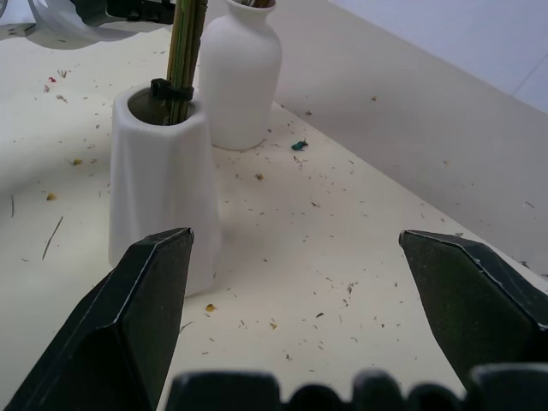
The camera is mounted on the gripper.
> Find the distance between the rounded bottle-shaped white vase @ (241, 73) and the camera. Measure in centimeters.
Around 29.5 cm
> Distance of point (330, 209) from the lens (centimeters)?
Around 34.0 cm
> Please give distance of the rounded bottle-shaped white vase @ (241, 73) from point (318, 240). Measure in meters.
Around 0.164 m
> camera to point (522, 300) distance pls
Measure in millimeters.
Around 63 mm
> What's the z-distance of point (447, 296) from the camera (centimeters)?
Around 8.2 cm
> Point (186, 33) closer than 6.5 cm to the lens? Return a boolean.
False
